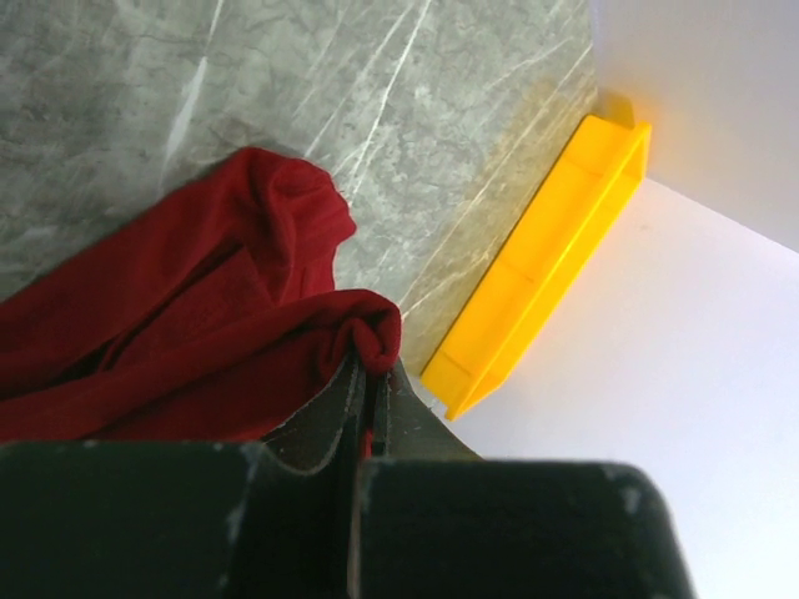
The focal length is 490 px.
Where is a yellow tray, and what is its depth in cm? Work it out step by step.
Position in the image: (601, 167)
Edge pixels: (448, 407), (626, 128)
Span in the image = sqrt((626 - 448)^2 + (407 - 128)^2) = 331 px
Actual span ≈ 34.2 cm
Distance = focal length * actual span / span in the image = 490 * 34.2 / 331 = 50.6 cm
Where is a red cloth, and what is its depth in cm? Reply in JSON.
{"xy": [201, 323], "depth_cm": 18.9}
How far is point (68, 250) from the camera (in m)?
0.146
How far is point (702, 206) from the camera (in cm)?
66.6
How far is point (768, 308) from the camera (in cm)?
63.6
